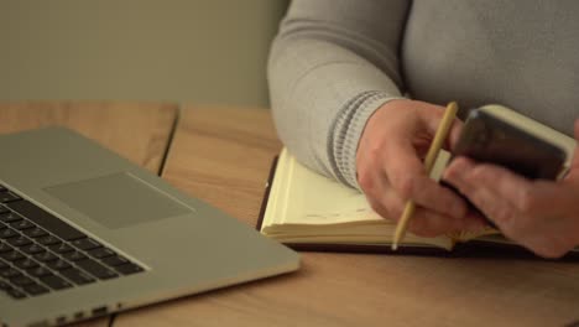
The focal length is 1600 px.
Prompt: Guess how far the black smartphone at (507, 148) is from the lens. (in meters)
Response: 1.165

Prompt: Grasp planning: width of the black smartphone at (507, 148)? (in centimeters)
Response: 7.8

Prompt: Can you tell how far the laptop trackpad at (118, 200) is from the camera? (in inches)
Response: 53.9

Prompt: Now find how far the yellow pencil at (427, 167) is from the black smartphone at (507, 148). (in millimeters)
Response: 81

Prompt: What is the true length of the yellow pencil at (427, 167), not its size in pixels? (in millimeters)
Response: 122

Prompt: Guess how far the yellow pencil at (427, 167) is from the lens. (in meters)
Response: 1.224

